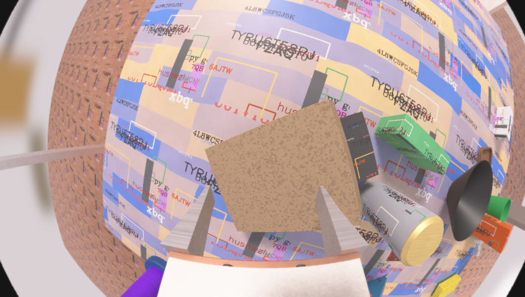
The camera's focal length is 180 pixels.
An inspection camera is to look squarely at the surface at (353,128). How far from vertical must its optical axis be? 0°.
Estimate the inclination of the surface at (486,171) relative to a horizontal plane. 57°.
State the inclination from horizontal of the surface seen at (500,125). 90°.
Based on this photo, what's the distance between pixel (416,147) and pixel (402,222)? 9 centimetres.
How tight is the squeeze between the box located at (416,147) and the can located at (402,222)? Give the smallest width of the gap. 5 centimetres.
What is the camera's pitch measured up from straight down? 10°.
